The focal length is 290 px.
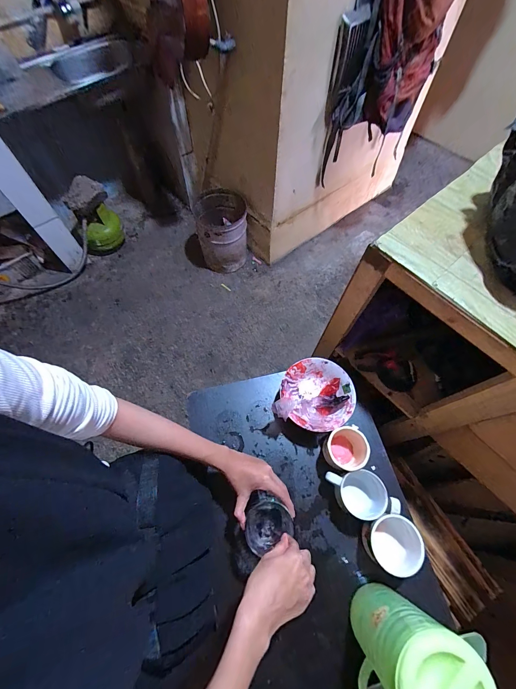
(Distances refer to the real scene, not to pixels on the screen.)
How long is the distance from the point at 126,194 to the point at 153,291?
879mm

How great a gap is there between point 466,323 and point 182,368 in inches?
48.91

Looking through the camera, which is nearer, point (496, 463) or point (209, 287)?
point (496, 463)

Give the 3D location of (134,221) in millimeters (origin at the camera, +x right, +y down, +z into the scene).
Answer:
(-809, -800, 1847)

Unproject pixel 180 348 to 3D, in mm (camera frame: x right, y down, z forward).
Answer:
(-411, 22, 1501)

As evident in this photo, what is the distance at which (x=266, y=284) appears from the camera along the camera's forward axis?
5.474 ft

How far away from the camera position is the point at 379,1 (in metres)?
1.064

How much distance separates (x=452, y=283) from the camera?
44.4 cm

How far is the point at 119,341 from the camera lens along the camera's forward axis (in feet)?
5.041

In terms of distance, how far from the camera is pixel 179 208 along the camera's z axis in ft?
6.413

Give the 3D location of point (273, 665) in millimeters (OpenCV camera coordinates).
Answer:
(26, 528, 478)

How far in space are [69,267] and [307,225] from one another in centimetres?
145.2

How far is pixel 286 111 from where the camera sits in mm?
1123

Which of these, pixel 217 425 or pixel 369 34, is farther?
pixel 369 34

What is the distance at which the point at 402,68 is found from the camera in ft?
3.890

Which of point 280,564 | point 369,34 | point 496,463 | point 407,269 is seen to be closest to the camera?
point 280,564

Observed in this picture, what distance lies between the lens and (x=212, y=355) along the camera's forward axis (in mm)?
1468

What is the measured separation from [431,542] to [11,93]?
2.460 m

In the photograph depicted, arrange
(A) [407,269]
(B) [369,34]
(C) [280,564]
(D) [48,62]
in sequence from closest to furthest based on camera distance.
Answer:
(C) [280,564] → (A) [407,269] → (B) [369,34] → (D) [48,62]

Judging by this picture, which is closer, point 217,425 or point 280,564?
point 280,564

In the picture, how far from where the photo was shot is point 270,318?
1565 millimetres

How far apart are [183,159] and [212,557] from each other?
2066mm

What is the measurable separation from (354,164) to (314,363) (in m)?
1.514
